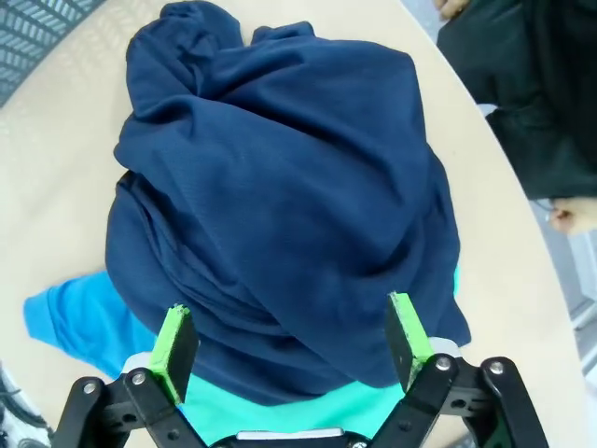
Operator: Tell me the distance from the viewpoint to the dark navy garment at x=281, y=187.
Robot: The camera sees the dark navy garment at x=281, y=187 at a depth of 15.0 cm.
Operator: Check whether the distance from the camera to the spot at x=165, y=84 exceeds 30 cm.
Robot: no
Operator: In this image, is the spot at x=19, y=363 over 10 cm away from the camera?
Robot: yes
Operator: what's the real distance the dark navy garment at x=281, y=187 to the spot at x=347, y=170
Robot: The dark navy garment at x=281, y=187 and the spot at x=347, y=170 are 3.4 cm apart.
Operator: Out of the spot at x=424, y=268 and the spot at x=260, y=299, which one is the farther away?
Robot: Out of the spot at x=424, y=268 and the spot at x=260, y=299, the one further from the camera is the spot at x=424, y=268.
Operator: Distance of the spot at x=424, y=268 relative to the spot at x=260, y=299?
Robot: The real-world distance between the spot at x=260, y=299 and the spot at x=424, y=268 is approximately 9.6 cm.
